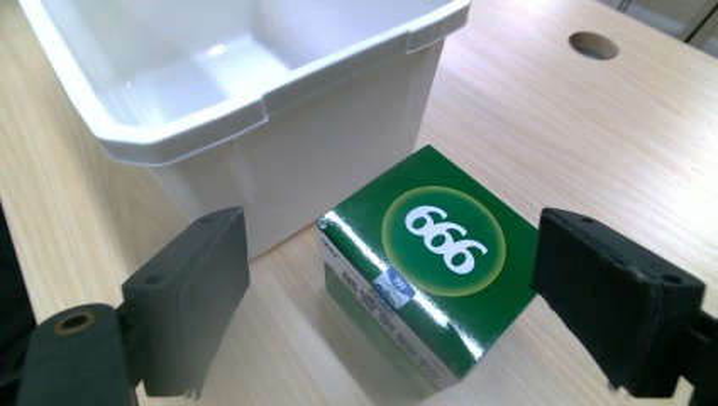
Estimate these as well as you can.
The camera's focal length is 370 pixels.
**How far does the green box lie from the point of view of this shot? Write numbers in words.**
Fifteen centimetres.

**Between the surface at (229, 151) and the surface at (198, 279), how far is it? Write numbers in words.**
Nine centimetres.

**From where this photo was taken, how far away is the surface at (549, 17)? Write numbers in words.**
Forty centimetres.

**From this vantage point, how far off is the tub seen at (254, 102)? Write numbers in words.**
Thirteen centimetres.

